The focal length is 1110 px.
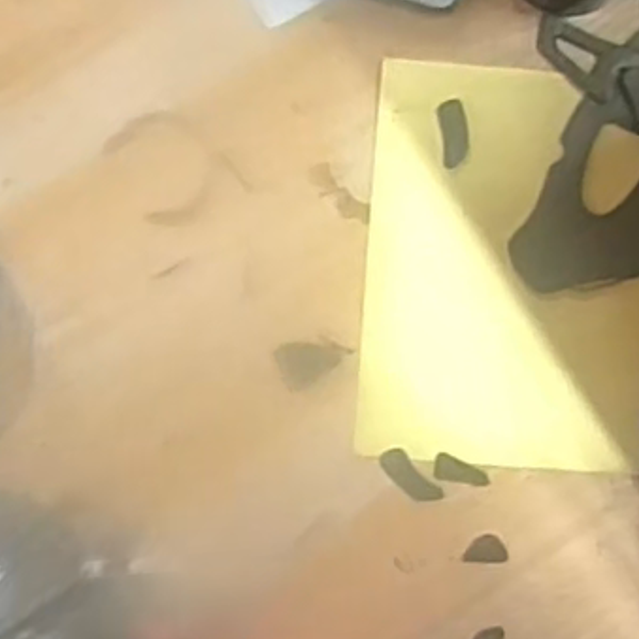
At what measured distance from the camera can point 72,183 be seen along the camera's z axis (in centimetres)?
56.0

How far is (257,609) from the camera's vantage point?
21.81 inches

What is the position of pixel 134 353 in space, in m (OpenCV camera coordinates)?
(-0.092, 0.016, 0.565)

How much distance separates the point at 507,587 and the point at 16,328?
27.4cm

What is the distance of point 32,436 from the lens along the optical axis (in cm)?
56.1

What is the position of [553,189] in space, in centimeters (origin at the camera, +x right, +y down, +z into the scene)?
(12.1, -6.7, 56.9)

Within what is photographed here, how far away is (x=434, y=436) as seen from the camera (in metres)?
0.568

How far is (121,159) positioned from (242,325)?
10.3 cm

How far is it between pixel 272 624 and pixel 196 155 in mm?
231

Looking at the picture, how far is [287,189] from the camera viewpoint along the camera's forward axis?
0.562 m

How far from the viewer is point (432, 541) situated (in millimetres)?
567

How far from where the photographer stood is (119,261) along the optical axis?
1.850 feet

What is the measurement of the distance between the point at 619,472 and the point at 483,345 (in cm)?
9.1

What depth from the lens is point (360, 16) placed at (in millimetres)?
561

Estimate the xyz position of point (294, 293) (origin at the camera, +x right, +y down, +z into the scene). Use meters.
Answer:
(-0.012, -0.014, 0.565)

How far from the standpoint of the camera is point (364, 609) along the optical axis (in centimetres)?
56.1

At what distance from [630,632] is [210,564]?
20.9 centimetres

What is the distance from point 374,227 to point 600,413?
147mm
